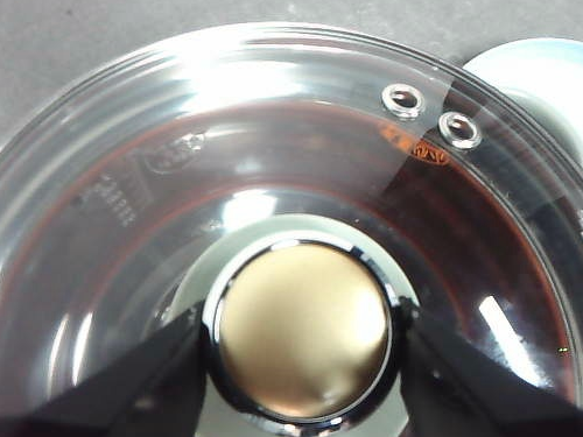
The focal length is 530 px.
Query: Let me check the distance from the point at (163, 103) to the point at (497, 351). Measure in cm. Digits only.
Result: 14.4
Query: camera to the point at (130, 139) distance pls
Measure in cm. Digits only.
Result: 18.8
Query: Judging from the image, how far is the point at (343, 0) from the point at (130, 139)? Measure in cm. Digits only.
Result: 25.9
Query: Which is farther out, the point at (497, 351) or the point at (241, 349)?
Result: point at (497, 351)
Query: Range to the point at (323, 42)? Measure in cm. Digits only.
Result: 19.6
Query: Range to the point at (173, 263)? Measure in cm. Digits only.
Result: 19.2
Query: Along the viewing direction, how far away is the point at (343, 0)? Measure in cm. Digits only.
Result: 38.8
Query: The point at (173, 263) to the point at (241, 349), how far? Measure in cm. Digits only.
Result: 8.7
